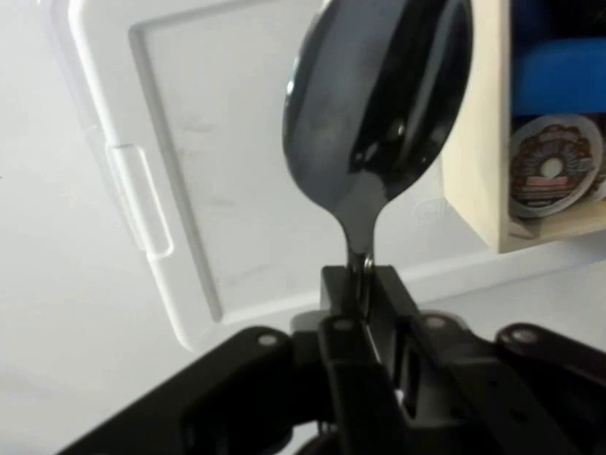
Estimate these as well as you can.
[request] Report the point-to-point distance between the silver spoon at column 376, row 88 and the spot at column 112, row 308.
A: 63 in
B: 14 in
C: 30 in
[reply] B
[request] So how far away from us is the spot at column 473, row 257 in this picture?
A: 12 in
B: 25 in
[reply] A
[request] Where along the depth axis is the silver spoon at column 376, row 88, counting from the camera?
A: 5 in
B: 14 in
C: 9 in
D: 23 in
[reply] A
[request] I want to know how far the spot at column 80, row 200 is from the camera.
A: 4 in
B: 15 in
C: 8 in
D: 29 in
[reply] B
